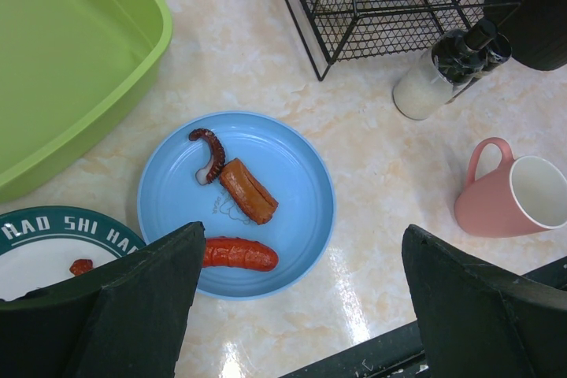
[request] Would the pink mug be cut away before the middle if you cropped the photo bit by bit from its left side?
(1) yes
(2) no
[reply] 2
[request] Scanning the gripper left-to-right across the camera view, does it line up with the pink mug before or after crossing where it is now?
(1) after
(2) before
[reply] 1
